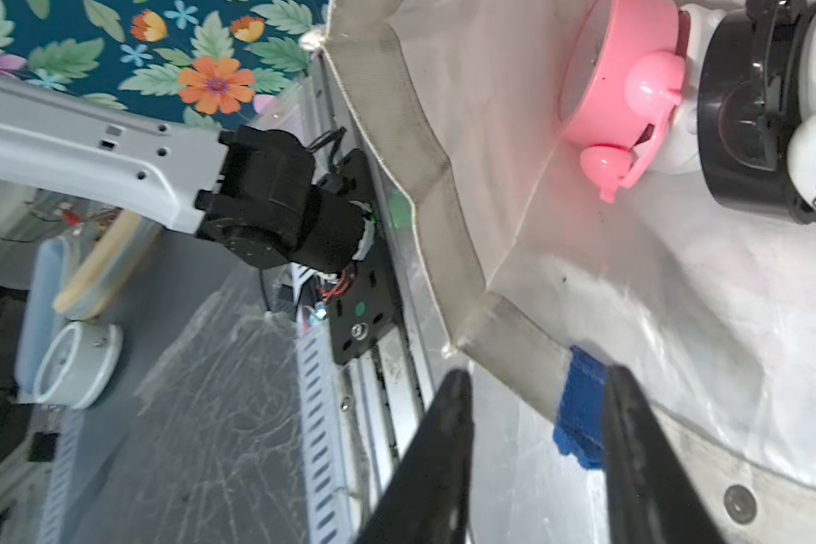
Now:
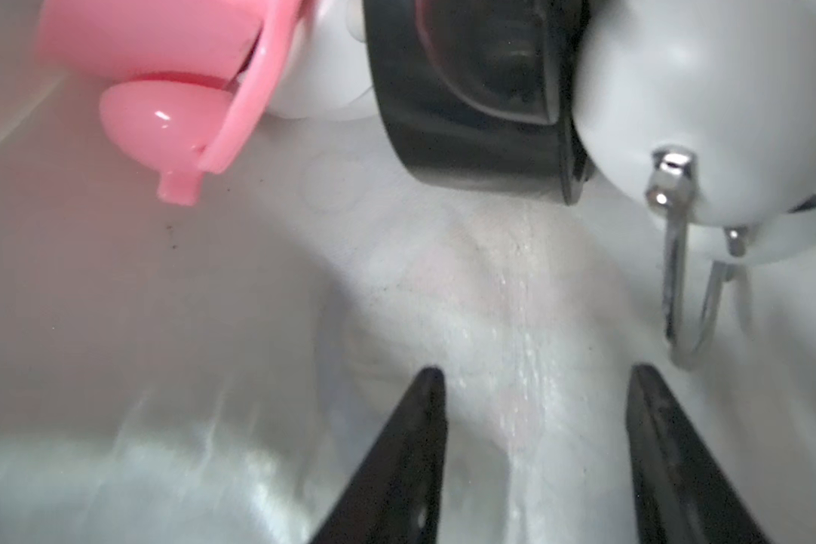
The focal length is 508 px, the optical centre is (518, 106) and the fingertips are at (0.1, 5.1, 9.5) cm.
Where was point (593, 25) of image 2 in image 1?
[795, 132]
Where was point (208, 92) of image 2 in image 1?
[624, 153]
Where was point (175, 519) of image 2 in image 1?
[616, 316]
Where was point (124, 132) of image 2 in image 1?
[588, 168]
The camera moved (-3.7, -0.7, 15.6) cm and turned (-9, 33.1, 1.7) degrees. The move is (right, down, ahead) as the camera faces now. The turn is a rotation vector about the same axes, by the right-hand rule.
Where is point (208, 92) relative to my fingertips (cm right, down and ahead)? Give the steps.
Same point in image 1: (624, 153)
Lens distortion: small
Without the rotation = (624, 153) rotated by (9, -33.1, -1.7) degrees = (319, 72)
Shift in x = 319 − 208 = 111 px
Pixels from centre = 319 − 518 = -199 px
Depth = (focal length × move right − pixels from centre × move ahead) / shift = (508 × (-3.7) − (-199) × 15.6) / 111 = (-1879.6 − (-3104.4)) / 111 = 1224.8 / 111 = 11.0 cm
Right of the camera = (x − centre x) × depth / focal length = (208 − 518) × 11.0 / 508 = -6.7 cm
Down from the camera = (y − centre y) × depth / focal length = (92 − 106) × 11.0 / 508 = -0.3 cm
From the fingertips = (right, down, depth) − fingertips = (-6.7, -0.3, 11.0) − (0.1, 5.1, 9.5) = (-6.8, -5.4, 1.5) cm
Would closing now pinch that exact spot? no
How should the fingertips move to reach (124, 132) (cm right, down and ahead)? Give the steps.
Same point in image 1: (588, 168)
Lens distortion: small
Without the rotation = (588, 168) rotated by (9, -33.1, -1.7) degrees = (279, 90)
Shift in x = 279 − 124 = 155 px
Pixels from centre = 279 − 518 = -239 px
Depth = (focal length × move right − pixels from centre × move ahead) / shift = (508 × (-3.7) − (-239) × 15.6) / 155 = (-1879.6 − (-3728.4)) / 155 = 1848.8 / 155 = 11.9 cm
Right of the camera = (x − centre x) × depth / focal length = (124 − 518) × 11.9 / 508 = -9.2 cm
Down from the camera = (y − centre y) × depth / focal length = (132 − 106) × 11.9 / 508 = 0.6 cm
From the fingertips = (right, down, depth) − fingertips = (-9.2, 0.6, 11.9) − (0.1, 5.1, 9.5) = (-9.3, -4.5, 2.4) cm
Would closing now pinch that exact spot? no
